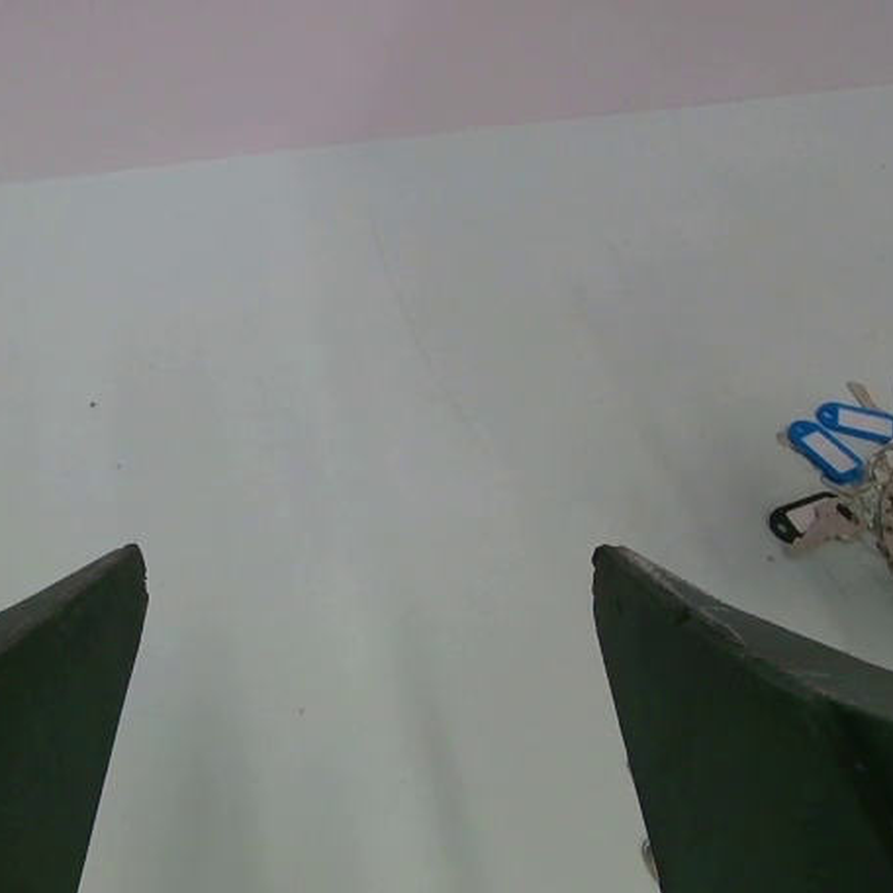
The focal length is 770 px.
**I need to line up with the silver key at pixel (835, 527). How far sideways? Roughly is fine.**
Right: 10 inches

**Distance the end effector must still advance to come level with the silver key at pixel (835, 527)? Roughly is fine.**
6 inches

